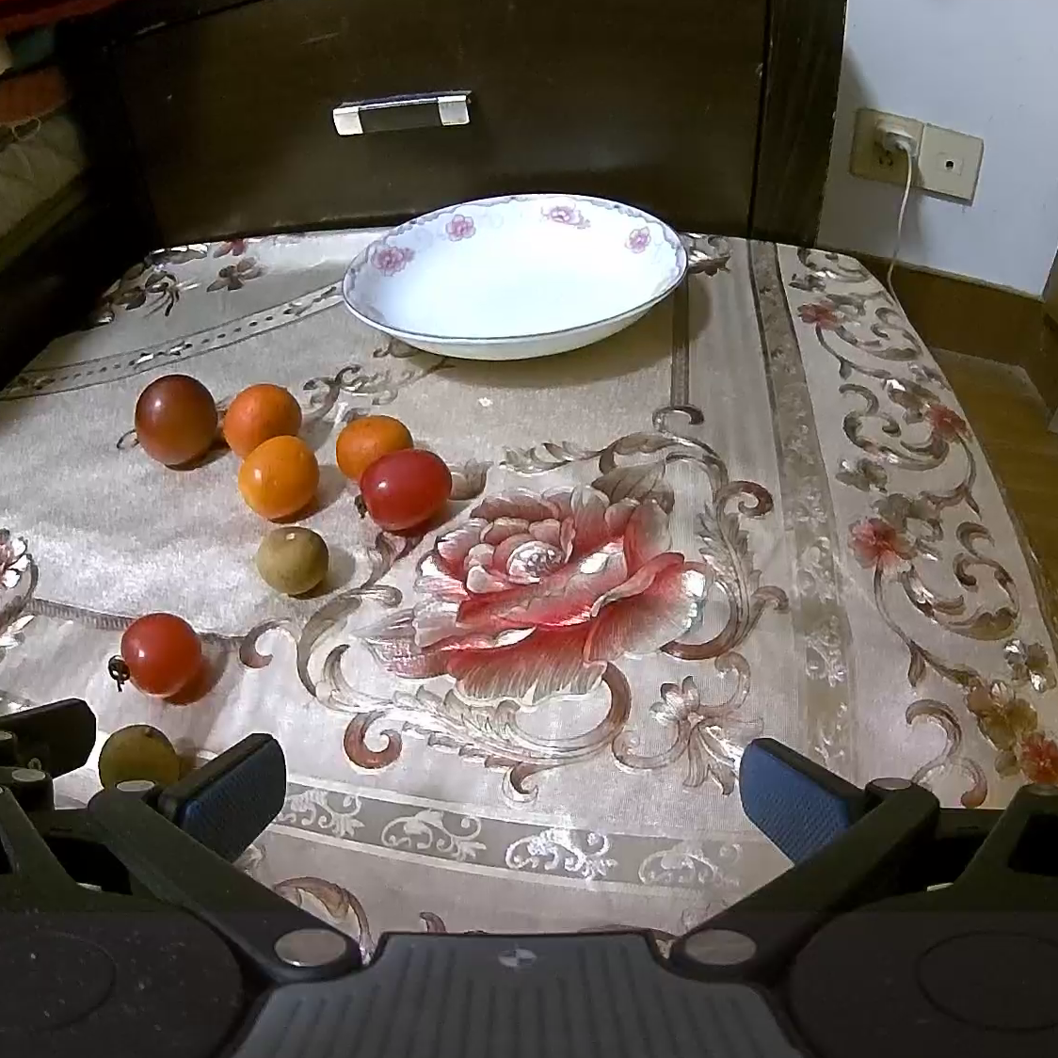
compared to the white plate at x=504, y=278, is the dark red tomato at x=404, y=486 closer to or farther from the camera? Closer
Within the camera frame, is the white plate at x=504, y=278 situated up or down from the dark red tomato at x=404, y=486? Up
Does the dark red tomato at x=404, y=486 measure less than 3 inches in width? Yes
